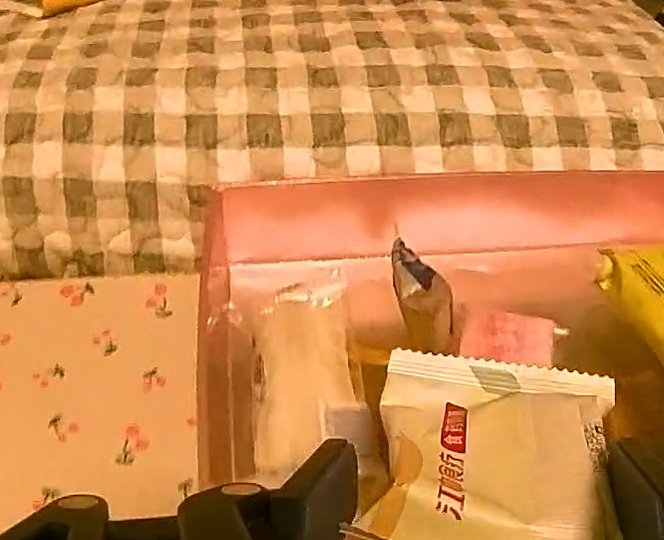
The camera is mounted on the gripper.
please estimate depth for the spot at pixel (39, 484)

approximately 26.2 centimetres

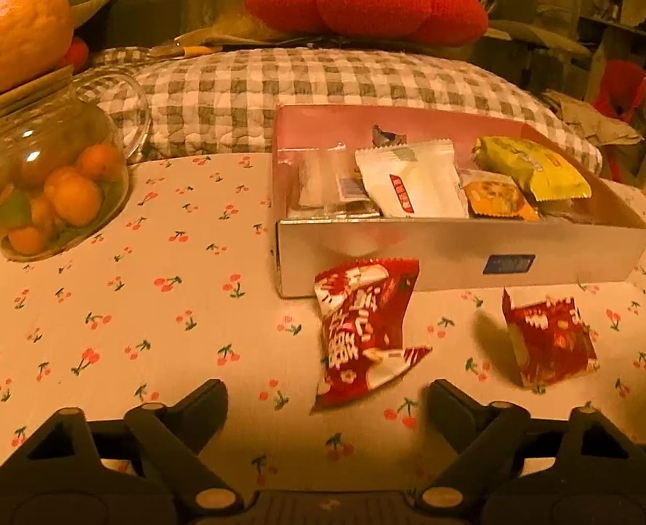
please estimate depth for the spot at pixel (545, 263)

approximately 20.0 centimetres

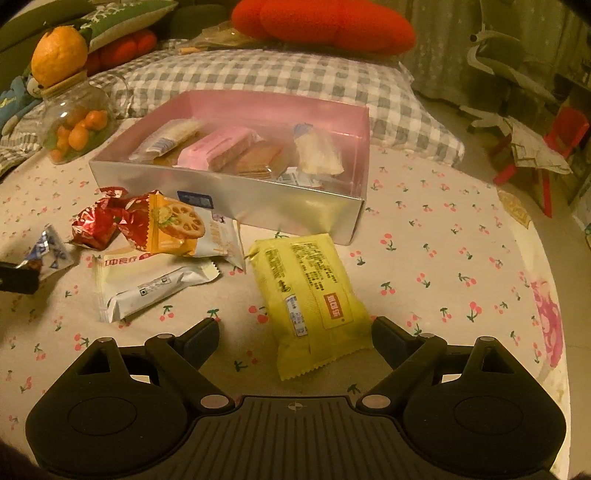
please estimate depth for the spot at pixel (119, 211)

approximately 15.7 centimetres

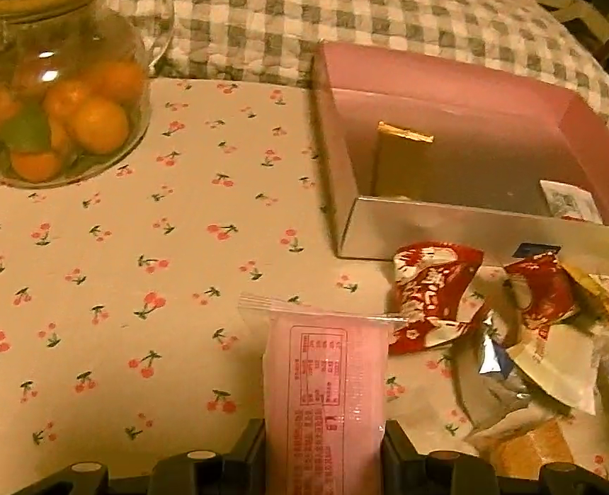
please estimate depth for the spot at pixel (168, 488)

approximately 8.3 centimetres

